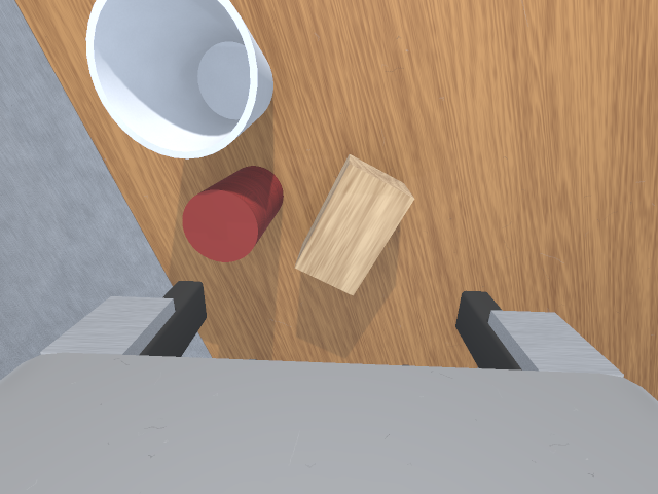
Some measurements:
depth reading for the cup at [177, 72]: 19 cm
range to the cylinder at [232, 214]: 17 cm
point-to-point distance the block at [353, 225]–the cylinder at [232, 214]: 7 cm
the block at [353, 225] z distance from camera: 20 cm
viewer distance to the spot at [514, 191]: 22 cm
